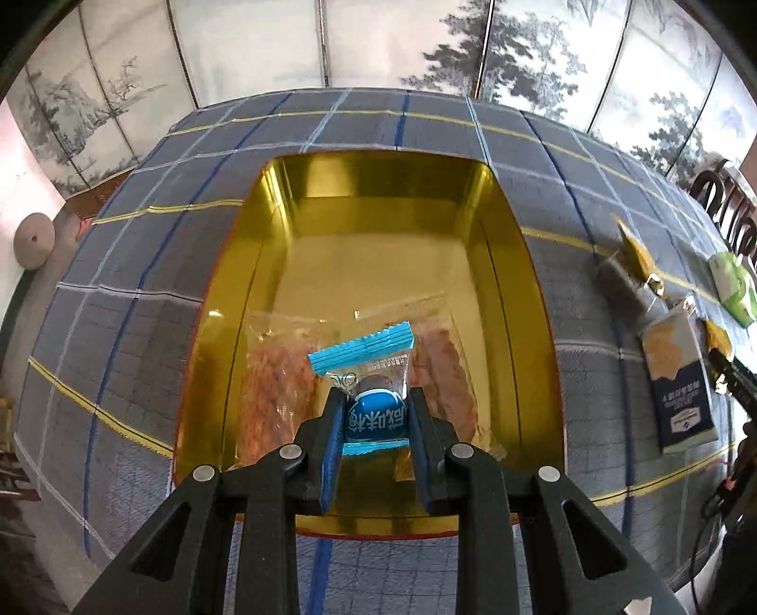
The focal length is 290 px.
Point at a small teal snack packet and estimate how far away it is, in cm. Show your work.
Pixel: (369, 368)
Endpoints: (358, 338), (392, 439)
Span in pixels = √((392 − 358)² + (439 − 338)²) = 107 px
True span ≈ 4.3 cm
Depth = focal length × true span / span in pixels = 290 × 4.3 / 107 = 11.7 cm
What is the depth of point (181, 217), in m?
0.237
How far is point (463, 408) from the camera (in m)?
0.136
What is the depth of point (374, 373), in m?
0.115
